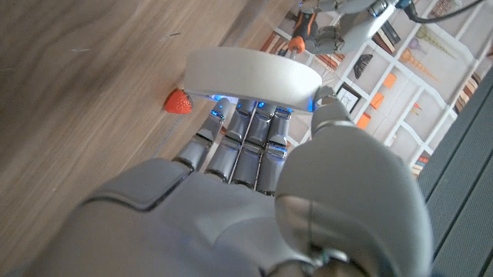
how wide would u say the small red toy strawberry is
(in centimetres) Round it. Approximately 5 cm.
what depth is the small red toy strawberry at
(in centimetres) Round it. Approximately 30 cm.
